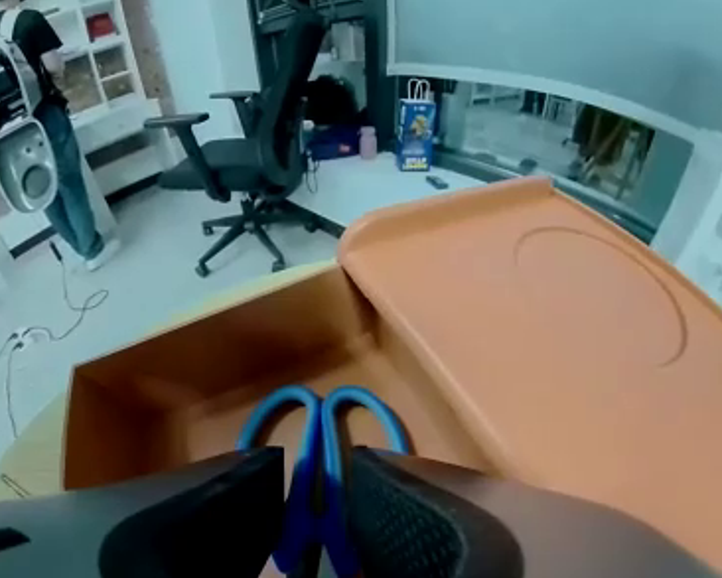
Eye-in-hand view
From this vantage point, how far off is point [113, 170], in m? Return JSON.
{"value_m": 1.95}
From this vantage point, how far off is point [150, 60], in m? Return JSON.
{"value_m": 1.77}
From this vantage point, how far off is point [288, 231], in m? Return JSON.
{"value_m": 1.59}
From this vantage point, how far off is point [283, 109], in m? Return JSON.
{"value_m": 0.94}
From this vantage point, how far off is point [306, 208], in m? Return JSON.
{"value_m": 1.57}
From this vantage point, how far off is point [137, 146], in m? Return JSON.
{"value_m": 2.02}
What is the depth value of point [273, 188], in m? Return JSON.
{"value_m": 1.14}
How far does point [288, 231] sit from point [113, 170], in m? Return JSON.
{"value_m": 1.86}
